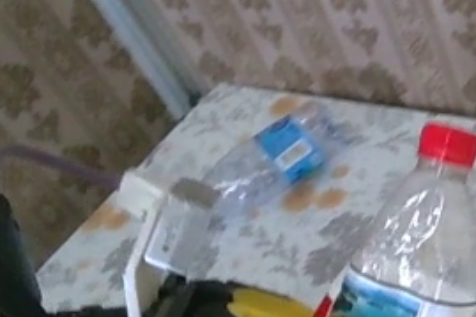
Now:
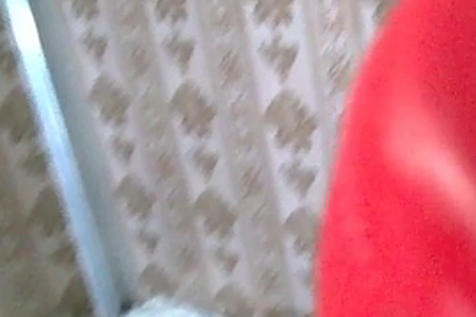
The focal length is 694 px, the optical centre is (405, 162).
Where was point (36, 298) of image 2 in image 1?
[107, 106]
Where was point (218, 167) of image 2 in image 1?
out of view
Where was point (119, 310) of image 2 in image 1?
[189, 103]
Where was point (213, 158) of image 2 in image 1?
out of view
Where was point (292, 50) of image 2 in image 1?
out of view
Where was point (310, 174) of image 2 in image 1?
out of view
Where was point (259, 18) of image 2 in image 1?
out of view
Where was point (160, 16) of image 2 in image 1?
out of view
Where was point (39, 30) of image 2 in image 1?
out of view
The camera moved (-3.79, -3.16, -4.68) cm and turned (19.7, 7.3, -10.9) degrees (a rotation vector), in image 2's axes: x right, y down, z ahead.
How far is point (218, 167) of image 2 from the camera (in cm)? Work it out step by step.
Same point in image 1: out of view, so can't triangulate
Depth: about 81.4 cm
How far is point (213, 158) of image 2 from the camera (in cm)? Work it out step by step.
Same point in image 1: out of view, so can't triangulate
Depth: about 81.1 cm
